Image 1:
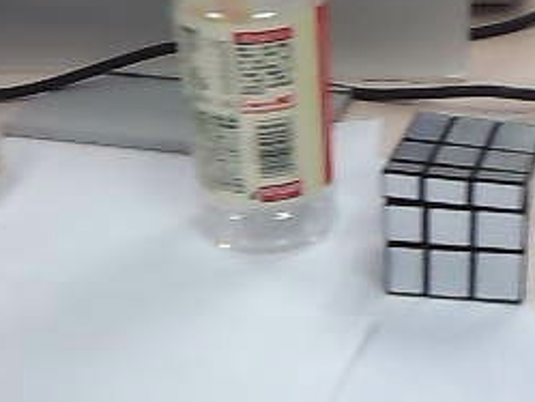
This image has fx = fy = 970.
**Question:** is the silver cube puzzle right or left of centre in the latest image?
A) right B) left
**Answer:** A

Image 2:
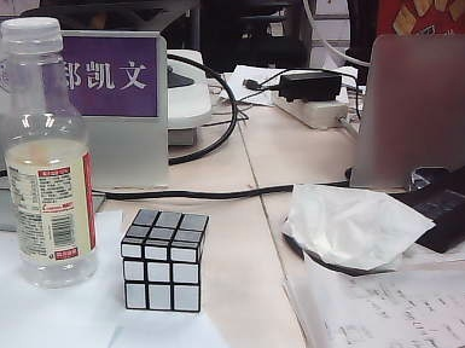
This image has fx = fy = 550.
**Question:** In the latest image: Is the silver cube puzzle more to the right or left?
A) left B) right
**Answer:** A

